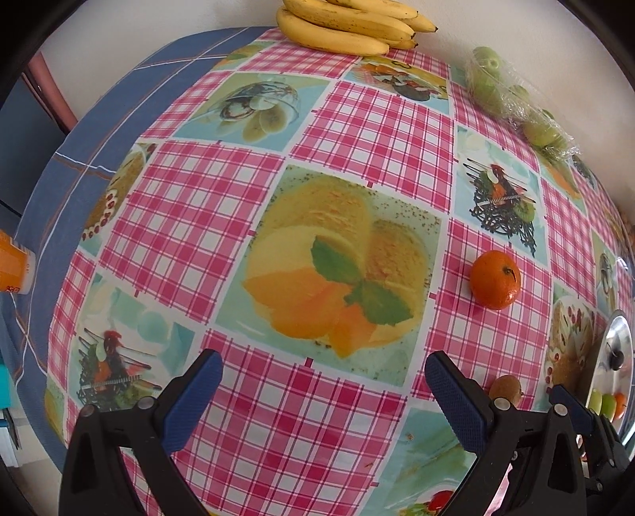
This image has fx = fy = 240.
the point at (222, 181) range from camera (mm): 153
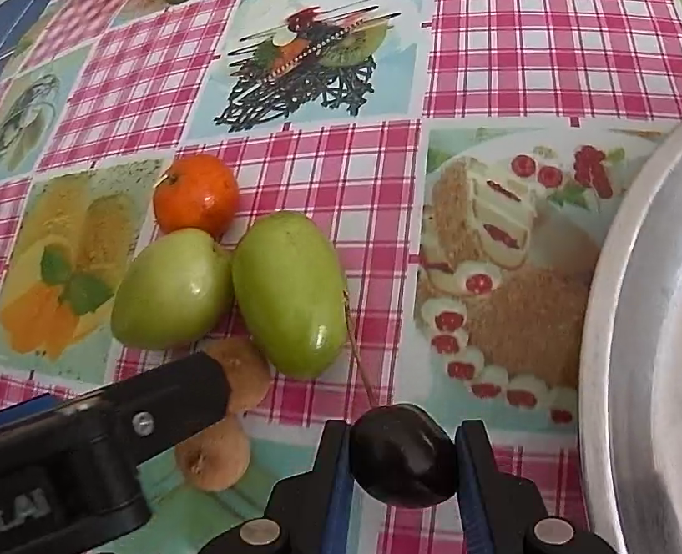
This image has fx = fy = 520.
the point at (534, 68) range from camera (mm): 197
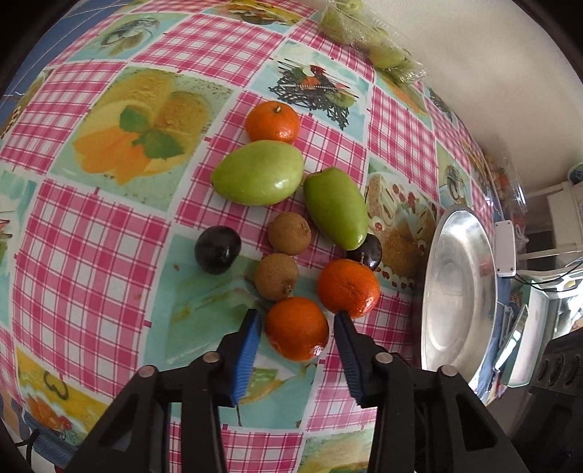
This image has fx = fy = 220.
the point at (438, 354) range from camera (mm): 209
